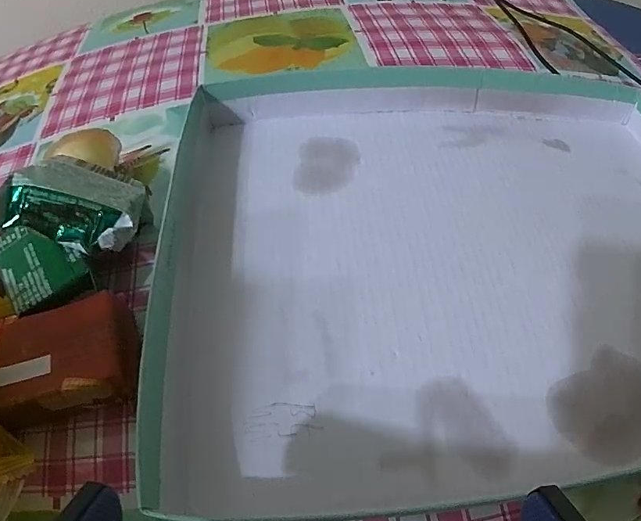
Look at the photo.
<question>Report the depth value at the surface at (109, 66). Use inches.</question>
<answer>13.6 in</answer>
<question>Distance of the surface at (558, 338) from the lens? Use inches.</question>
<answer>7.1 in</answer>
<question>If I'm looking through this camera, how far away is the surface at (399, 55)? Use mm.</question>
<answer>320 mm</answer>
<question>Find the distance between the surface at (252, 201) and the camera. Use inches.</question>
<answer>9.2 in</answer>
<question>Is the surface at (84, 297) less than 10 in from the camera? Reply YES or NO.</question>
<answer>YES</answer>
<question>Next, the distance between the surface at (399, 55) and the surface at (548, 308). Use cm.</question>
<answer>21.6 cm</answer>
